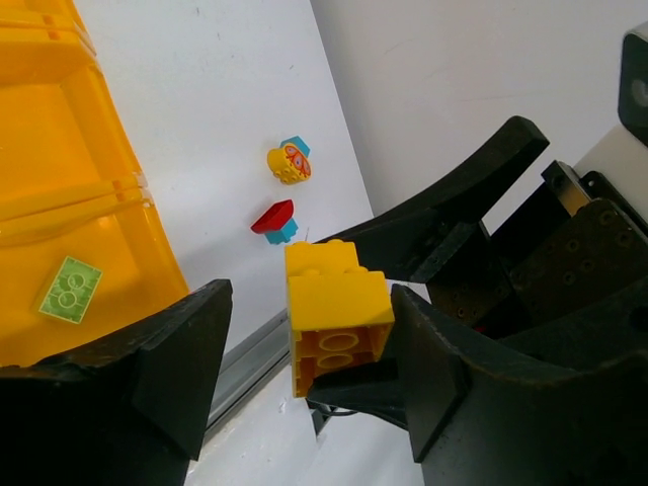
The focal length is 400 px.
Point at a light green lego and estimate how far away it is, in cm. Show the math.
Position in the image: (71, 293)
Opposite edges: (58, 318), (83, 264)
Size in pixels = √((83 − 58)² + (318 − 264)²) = 60 px
Real size ≈ 4.6 cm
Depth = focal length × real size ÷ size in pixels = 400 × 4.6 ÷ 60 = 30.7 cm
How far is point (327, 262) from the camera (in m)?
0.15
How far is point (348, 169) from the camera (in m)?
0.74
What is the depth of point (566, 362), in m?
0.12
